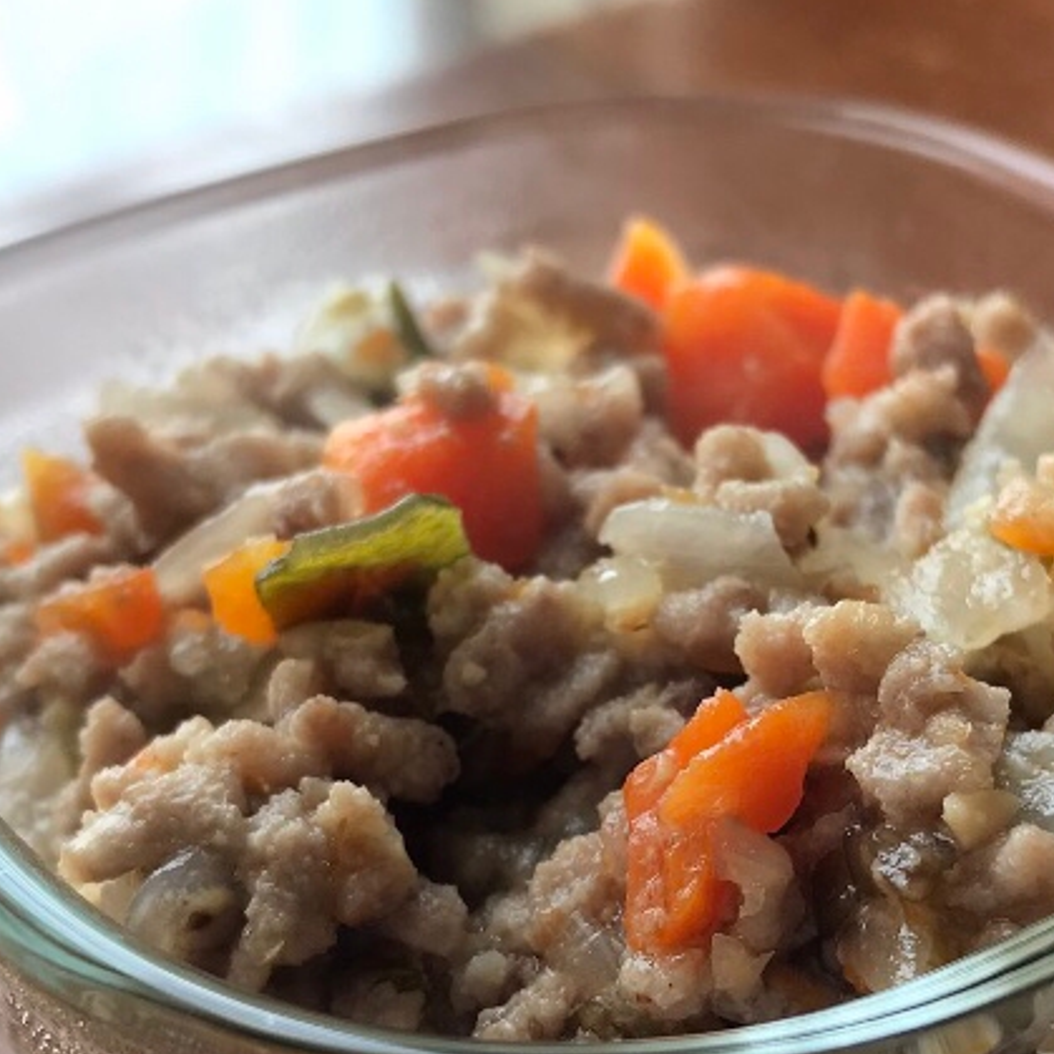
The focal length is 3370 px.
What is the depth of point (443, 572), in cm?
23.8
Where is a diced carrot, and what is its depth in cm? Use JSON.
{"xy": [703, 801], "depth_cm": 21.3}
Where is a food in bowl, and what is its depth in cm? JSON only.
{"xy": [640, 642], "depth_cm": 23.6}
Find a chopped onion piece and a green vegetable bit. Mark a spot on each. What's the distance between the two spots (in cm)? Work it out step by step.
Chopped onion piece: at (700, 542), depth ≈ 23.9 cm
Green vegetable bit: at (360, 559), depth ≈ 23.6 cm
Difference across the image ≈ 2.4 cm
Depth difference = 23.9 - 23.6 = 0.3 cm
Total distance = sqrt(difference across the image^2 + depth difference^2) = sqrt(2.4^2 + 0.3^2) = 2.4 cm
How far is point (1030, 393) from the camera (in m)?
0.262
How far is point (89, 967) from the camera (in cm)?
19.9
